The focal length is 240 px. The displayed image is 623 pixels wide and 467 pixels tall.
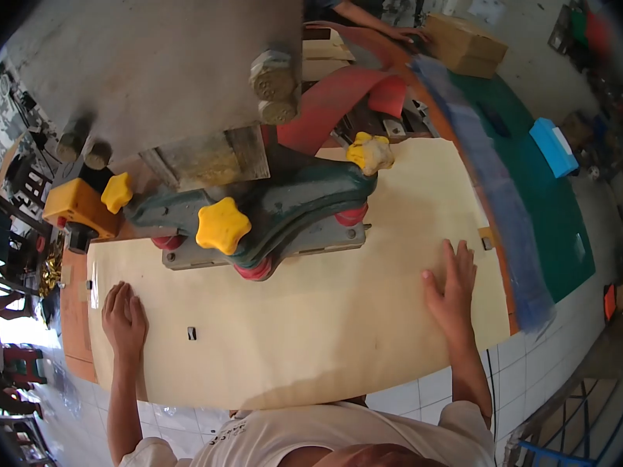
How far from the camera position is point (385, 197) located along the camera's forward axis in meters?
0.447

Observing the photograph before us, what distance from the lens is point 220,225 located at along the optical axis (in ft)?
0.460

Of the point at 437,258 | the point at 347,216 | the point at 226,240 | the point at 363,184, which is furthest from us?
the point at 437,258

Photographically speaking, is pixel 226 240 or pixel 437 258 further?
pixel 437 258

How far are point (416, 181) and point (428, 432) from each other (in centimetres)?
43.8

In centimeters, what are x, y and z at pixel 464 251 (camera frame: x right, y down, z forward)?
(27.7, 3.1, 37.5)

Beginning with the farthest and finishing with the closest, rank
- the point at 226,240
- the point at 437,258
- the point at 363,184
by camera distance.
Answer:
1. the point at 437,258
2. the point at 363,184
3. the point at 226,240

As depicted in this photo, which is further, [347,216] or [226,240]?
[347,216]

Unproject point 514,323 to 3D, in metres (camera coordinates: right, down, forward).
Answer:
(0.426, 0.187, 0.344)

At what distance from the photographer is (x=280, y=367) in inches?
13.00

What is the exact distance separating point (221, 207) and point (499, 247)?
20.81 inches

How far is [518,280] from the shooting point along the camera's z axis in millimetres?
374

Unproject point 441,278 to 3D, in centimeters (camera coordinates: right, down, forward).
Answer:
(22.2, 7.6, 36.6)

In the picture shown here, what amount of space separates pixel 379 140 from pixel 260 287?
0.287 m

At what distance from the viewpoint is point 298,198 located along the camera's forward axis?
0.647 ft

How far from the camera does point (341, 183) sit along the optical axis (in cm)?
20.3

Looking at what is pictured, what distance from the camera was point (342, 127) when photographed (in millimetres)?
460

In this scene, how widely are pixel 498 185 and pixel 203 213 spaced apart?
0.618 m

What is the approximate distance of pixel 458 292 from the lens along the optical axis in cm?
32.9

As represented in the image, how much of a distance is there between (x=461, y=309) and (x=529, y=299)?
24.3cm

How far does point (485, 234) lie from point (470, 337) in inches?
8.95

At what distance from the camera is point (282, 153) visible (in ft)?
0.700
